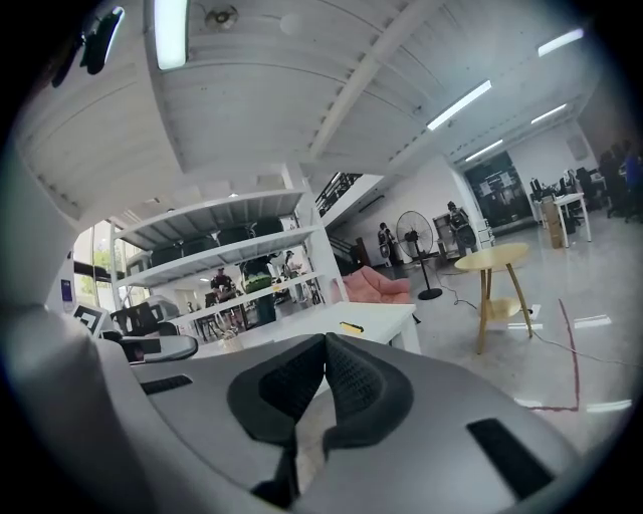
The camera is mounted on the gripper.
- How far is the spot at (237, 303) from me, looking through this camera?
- around 111 cm
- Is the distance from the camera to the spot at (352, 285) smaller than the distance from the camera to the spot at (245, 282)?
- nope
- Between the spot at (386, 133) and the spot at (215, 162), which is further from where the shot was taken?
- the spot at (386, 133)
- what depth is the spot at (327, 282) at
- around 203 cm
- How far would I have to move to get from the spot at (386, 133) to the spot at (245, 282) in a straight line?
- around 355 cm
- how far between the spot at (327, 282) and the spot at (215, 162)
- around 243 cm
